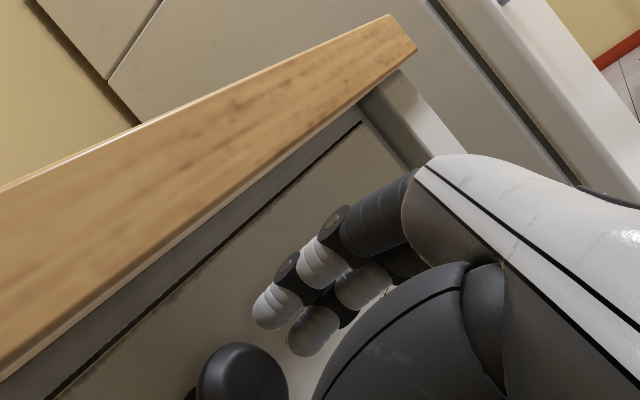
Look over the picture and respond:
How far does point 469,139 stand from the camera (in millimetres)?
749

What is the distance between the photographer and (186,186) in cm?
18.4

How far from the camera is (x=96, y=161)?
0.538 ft

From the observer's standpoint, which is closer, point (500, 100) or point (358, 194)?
point (358, 194)

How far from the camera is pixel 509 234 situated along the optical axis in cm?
8.6

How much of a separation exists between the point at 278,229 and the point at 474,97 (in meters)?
0.537

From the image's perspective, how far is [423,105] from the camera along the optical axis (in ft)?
1.409

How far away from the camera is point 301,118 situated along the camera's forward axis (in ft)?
0.847

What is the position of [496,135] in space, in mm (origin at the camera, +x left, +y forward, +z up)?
(-246, 732, 90)

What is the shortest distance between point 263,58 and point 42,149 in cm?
39.6

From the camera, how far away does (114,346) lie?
0.179 metres

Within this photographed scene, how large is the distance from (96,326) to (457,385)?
140 mm

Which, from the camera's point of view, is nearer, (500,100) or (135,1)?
(500,100)

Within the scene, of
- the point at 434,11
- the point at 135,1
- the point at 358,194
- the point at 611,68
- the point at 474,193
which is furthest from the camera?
the point at 611,68

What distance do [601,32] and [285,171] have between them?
3333 millimetres

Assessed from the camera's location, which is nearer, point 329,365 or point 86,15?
point 329,365

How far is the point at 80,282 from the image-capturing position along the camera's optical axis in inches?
5.55

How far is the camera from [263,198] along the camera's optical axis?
27.1cm

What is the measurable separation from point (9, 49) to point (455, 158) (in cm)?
101.6

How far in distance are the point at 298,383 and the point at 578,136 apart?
60.4 cm

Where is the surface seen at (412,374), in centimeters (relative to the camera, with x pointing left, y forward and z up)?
(-1.4, 8.2, -2.7)

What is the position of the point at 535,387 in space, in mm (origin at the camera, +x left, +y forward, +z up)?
(-28, 67, -24)

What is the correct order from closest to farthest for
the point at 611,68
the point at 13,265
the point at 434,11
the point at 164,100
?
the point at 13,265 → the point at 434,11 → the point at 164,100 → the point at 611,68
